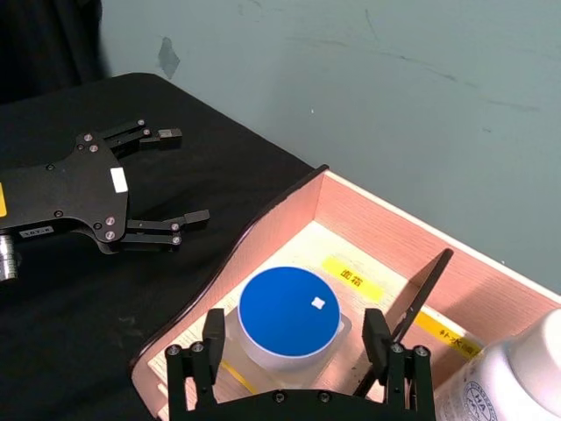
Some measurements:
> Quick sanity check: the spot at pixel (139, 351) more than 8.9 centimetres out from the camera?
yes
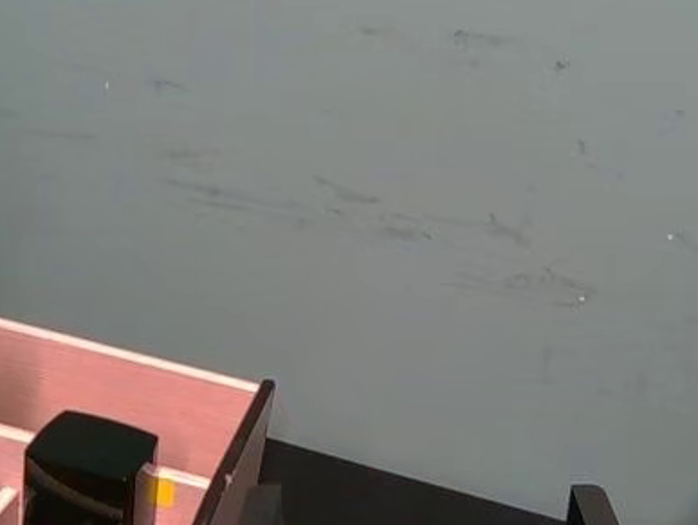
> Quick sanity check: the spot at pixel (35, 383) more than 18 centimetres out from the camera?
yes
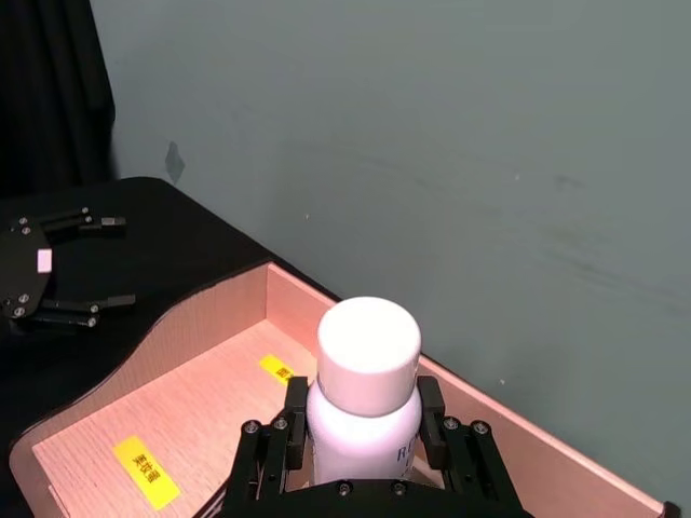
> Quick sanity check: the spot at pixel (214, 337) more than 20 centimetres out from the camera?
yes
